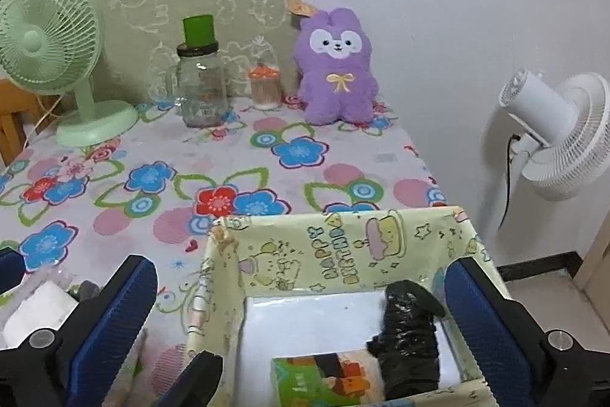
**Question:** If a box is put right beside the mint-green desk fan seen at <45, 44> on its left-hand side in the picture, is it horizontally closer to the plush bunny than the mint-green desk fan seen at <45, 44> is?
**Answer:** no

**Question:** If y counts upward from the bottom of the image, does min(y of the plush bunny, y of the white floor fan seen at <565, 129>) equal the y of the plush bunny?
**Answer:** no

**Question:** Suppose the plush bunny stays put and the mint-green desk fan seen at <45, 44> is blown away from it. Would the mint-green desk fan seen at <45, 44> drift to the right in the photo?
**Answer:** no

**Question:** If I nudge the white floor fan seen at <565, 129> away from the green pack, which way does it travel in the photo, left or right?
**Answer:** right

